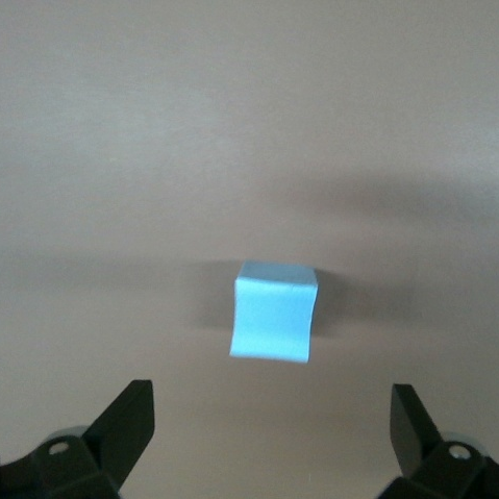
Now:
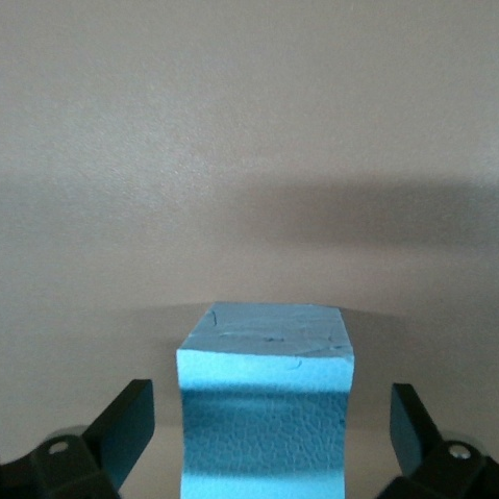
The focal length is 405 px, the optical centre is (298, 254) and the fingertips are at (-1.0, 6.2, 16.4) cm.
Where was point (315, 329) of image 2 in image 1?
[300, 275]
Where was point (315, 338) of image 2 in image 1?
[299, 278]
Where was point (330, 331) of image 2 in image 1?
[308, 276]
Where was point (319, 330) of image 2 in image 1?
[302, 276]
